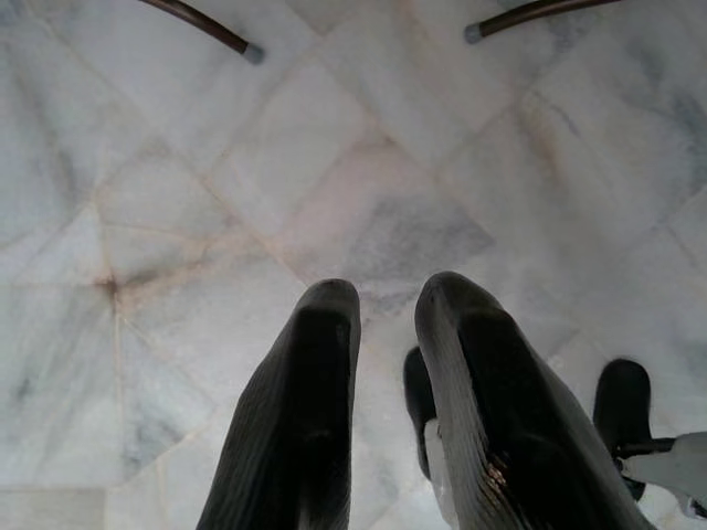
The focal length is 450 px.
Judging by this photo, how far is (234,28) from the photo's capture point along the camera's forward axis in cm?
68.3

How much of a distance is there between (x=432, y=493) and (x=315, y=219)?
0.440m

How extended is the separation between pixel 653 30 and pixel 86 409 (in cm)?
105.1

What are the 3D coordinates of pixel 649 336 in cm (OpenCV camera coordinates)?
(42.6, 10.8, 64.5)

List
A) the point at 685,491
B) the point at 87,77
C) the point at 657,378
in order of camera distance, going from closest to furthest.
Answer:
the point at 685,491
the point at 657,378
the point at 87,77

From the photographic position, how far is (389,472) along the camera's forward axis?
65.1 cm

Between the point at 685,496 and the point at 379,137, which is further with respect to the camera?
the point at 379,137

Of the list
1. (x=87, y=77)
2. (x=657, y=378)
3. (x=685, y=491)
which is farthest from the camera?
(x=87, y=77)

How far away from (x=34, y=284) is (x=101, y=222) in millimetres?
146

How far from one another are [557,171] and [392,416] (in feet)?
1.425

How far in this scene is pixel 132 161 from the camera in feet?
2.282

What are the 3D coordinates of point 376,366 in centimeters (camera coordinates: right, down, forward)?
(2.8, 15.4, 66.2)

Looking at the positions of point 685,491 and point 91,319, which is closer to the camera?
point 685,491

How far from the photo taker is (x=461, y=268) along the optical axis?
0.661 metres

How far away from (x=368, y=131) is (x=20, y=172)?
55.8 cm

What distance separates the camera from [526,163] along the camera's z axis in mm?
654

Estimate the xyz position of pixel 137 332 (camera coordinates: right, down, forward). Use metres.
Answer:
(-0.342, 0.110, 0.690)

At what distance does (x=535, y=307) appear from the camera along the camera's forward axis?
656 millimetres

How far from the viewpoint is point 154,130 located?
2.273 ft

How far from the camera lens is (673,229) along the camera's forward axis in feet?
2.103

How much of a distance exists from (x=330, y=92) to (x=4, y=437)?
74.1 centimetres

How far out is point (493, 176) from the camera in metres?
0.656
